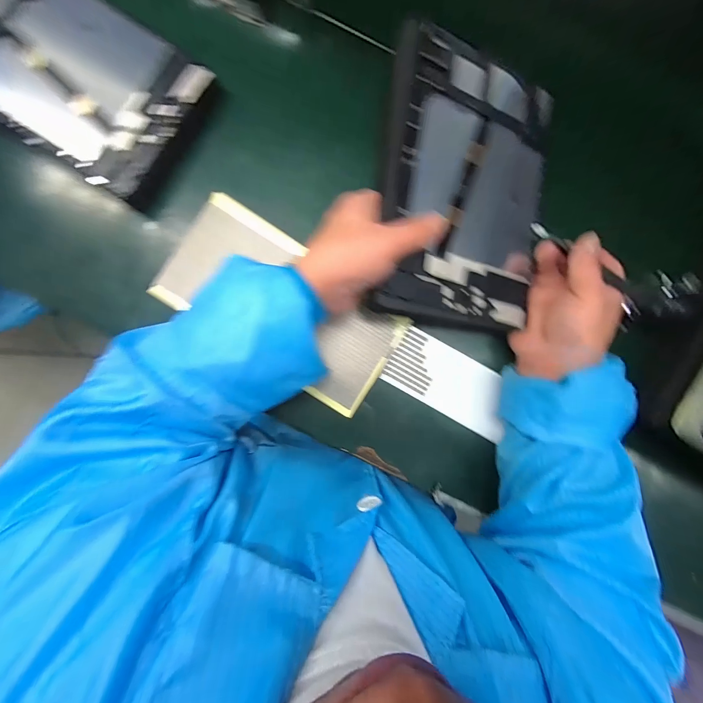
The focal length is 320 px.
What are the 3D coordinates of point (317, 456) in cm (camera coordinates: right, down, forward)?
(-3.4, 10.6, 32.2)

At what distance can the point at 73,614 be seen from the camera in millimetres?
137

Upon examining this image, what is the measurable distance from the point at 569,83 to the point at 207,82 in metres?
0.531

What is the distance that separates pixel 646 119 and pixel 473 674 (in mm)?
631

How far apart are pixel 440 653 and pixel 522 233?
1.075ft

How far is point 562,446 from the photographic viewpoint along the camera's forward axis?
25.9 centimetres

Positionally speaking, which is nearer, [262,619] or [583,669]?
[262,619]

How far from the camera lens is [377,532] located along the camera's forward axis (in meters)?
0.236

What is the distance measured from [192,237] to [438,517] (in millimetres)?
367

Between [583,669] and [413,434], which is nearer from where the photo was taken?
[583,669]

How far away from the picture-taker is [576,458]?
25.7cm

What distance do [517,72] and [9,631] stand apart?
2.723 ft

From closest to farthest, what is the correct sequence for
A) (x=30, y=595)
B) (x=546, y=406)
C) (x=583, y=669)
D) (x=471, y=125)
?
1. (x=30, y=595)
2. (x=583, y=669)
3. (x=546, y=406)
4. (x=471, y=125)

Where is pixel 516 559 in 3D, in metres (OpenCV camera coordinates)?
(0.132, 0.166, 0.256)

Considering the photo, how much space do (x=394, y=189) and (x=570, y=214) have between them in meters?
0.388

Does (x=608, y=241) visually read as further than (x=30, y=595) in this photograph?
Yes

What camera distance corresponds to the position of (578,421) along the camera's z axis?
0.824 ft

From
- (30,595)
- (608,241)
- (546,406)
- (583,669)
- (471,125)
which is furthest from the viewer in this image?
(608,241)

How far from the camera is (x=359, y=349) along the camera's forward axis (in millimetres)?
326

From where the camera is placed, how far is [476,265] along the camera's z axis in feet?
0.909

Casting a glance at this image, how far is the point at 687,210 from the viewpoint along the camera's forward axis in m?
0.368

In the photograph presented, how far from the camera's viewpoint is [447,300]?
269mm

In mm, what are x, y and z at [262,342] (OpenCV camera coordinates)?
(-60, -6, 217)
